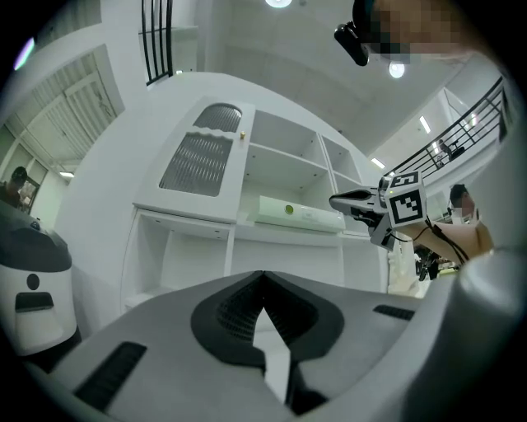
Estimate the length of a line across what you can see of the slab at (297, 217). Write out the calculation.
True size ≈ 7.1 cm
Edge pixels: (296, 228), (300, 204)
Size in the image = sqrt((300 - 296)^2 + (228 - 204)^2) = 24 px
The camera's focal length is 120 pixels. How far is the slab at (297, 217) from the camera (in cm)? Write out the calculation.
Depth = focal length * true size / size in the image = 120 * 7.1 / 24 = 35.5 cm
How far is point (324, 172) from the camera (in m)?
0.560
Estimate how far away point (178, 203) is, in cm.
28.5
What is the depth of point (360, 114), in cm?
329.6
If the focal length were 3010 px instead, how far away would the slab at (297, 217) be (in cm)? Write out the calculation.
Depth = focal length * true size / size in the image = 3010 * 7.1 / 24 = 890.5 cm
